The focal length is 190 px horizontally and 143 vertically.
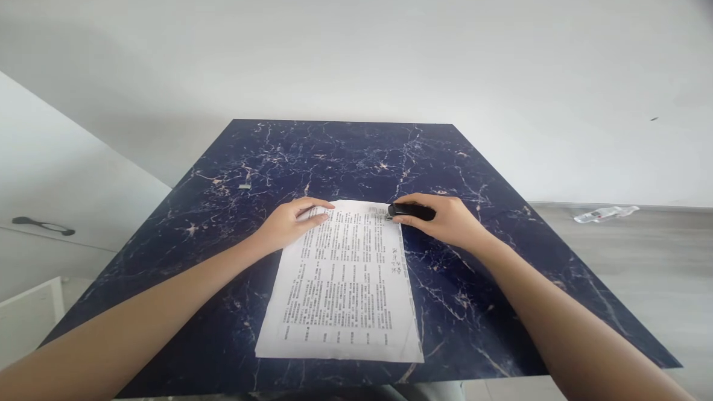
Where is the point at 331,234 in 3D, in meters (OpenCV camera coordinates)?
(-0.046, 0.082, 0.341)

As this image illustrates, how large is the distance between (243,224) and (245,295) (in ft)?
0.52

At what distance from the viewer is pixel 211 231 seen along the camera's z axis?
0.34 meters

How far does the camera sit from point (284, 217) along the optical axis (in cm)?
29.6

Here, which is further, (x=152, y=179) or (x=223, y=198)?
(x=152, y=179)

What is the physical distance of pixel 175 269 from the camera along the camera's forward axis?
0.29 metres

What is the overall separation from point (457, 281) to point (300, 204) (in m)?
0.30

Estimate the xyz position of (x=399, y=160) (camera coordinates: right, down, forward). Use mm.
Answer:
(119, -149, 529)

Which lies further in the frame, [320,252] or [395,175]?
[395,175]

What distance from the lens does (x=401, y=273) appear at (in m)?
0.32

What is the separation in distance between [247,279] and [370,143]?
21.00 inches

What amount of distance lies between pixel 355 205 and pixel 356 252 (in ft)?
0.38

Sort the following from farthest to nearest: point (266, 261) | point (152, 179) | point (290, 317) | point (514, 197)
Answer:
point (152, 179) → point (514, 197) → point (266, 261) → point (290, 317)

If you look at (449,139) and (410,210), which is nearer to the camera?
(410,210)

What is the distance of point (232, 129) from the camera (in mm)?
568

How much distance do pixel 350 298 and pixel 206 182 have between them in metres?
0.44

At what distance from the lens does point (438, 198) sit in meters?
0.29

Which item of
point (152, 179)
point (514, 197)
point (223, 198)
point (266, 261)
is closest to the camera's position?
point (266, 261)

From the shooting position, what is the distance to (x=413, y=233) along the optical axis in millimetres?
372

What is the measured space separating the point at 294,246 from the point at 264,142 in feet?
1.41

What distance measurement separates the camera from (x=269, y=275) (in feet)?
0.97

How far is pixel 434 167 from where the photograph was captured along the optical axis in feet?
1.71

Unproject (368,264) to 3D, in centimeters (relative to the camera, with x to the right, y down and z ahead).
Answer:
(1.9, 14.2, 32.3)
